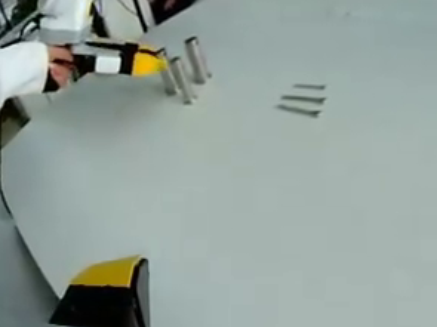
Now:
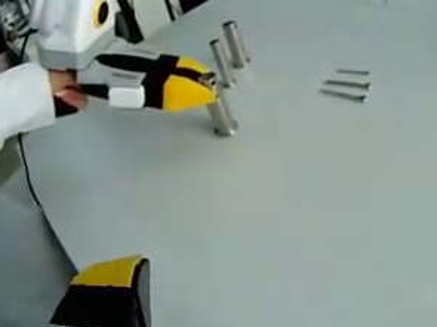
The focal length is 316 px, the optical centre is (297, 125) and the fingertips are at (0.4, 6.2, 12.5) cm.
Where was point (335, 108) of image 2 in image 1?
[293, 122]
